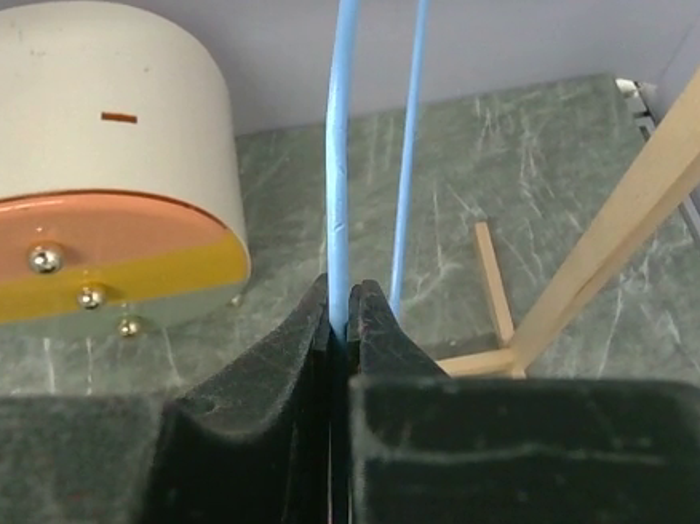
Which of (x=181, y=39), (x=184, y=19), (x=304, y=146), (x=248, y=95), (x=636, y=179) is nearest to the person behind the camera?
(x=636, y=179)

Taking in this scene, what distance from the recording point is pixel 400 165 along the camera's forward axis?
2.180ft

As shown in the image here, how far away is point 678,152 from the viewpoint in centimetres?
22.3

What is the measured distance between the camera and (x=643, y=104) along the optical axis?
0.699 m

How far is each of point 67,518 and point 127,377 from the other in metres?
0.596

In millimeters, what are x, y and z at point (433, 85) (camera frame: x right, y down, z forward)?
(91, -192, 670)

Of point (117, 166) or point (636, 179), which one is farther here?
point (117, 166)

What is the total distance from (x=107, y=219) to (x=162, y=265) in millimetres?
77

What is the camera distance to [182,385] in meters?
0.584

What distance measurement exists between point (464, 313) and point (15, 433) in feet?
1.900

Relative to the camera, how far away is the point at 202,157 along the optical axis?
444 mm

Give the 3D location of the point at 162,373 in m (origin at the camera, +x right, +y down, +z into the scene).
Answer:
(-0.172, 0.101, 0.590)

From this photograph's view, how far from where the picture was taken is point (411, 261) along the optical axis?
622mm

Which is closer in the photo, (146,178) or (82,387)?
(146,178)

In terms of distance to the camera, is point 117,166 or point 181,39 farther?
point 181,39

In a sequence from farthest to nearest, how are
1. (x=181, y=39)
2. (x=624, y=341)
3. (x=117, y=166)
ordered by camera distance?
(x=624, y=341) → (x=181, y=39) → (x=117, y=166)

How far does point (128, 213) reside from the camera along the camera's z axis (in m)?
0.391

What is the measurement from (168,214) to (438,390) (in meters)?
0.388

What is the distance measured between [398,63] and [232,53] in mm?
168

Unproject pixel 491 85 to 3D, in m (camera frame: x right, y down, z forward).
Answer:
(0.158, -0.198, 0.686)

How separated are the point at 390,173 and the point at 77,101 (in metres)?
0.338

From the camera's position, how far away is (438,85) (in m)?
0.672

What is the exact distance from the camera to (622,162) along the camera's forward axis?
655 millimetres
